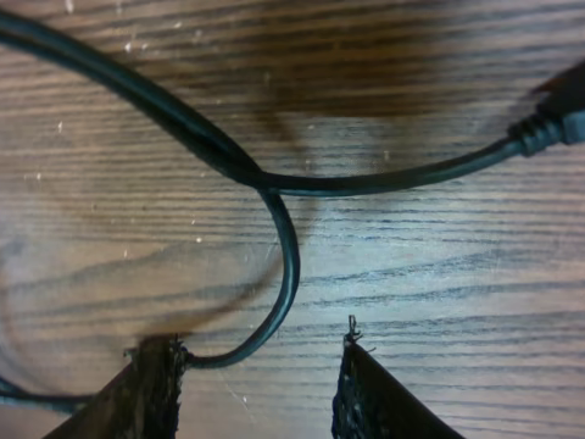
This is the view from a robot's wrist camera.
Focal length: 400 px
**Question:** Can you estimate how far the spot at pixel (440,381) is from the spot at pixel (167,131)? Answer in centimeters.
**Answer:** About 12.9 cm, straight-line.

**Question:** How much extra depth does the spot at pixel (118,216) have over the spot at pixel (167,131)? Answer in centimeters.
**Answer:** The spot at pixel (118,216) is 2.2 cm farther back.

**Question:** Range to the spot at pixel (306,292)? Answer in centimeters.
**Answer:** About 14.0 cm from the camera.

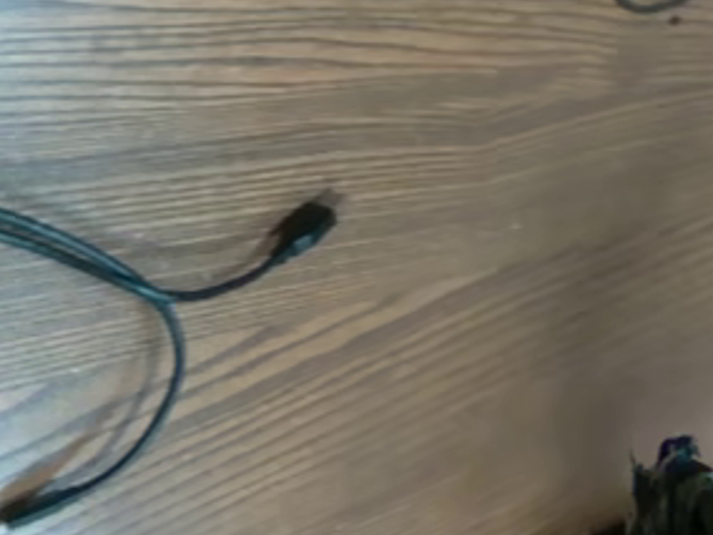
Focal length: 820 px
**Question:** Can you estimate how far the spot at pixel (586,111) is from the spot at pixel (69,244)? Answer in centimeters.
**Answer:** About 31.5 cm, straight-line.

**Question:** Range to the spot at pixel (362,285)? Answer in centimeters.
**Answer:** About 41.5 cm from the camera.

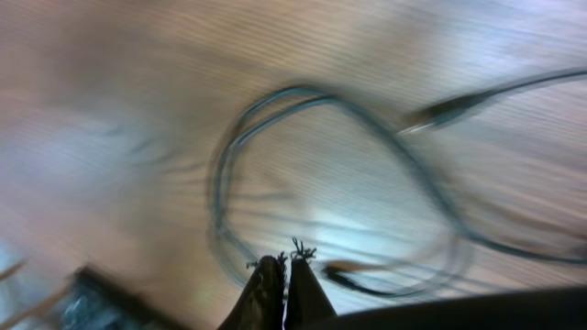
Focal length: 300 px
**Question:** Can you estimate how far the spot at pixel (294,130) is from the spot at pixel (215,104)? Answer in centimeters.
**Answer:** About 6.8 cm, straight-line.

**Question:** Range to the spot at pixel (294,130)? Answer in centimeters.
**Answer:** About 21.3 cm from the camera.

